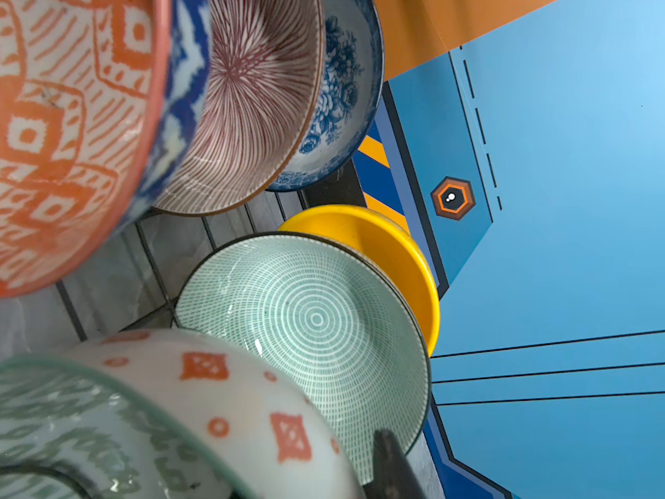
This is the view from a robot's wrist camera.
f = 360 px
Camera view: the blue-white floral bowl at (354,58) left or right of the gripper? Tell me briefly.
The answer is right.

how far in front of the tool tip is the blue-white floral bowl at (354,58), along the approach
Tell me briefly.
Estimated 18.6 cm.

image from the wrist: is it up or down to get on the blue-white floral bowl at (354,58)
Tell me briefly.
Go up to aim at the blue-white floral bowl at (354,58).

